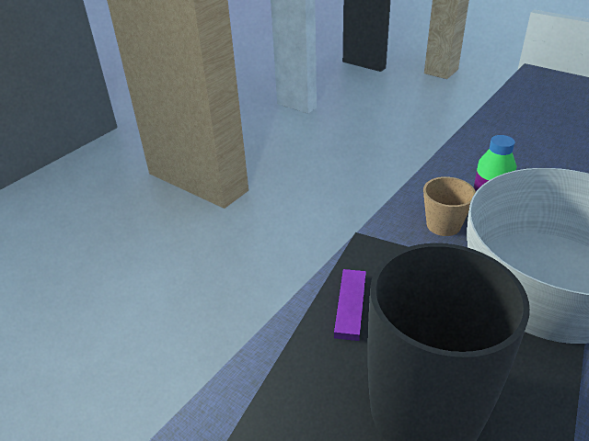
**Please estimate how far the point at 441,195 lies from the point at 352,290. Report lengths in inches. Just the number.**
8

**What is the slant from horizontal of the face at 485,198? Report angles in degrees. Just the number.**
84

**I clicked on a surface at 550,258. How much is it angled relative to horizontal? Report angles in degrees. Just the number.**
0

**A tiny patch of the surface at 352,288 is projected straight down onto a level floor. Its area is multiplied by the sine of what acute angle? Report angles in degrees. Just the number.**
90

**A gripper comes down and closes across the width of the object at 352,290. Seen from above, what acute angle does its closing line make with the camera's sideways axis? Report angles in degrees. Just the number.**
11

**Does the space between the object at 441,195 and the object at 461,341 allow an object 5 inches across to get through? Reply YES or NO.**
YES

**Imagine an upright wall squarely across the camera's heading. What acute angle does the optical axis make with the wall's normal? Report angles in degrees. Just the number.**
39

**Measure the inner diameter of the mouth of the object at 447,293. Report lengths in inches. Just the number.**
5

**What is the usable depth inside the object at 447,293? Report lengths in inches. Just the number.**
7

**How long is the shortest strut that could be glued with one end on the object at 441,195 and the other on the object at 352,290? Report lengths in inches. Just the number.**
5

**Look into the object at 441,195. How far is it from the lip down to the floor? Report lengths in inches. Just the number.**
2

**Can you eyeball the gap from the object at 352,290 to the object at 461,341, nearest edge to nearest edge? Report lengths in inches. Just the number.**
2

